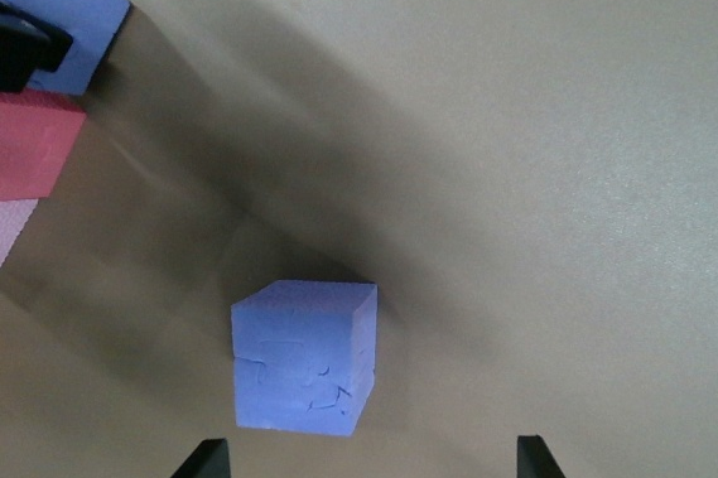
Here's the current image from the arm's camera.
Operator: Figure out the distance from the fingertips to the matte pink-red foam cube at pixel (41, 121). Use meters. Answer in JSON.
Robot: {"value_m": 0.244}
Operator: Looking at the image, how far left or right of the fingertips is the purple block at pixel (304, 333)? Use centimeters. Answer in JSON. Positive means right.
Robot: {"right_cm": -3.6}
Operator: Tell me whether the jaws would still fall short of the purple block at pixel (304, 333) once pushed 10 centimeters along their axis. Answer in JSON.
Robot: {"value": false}
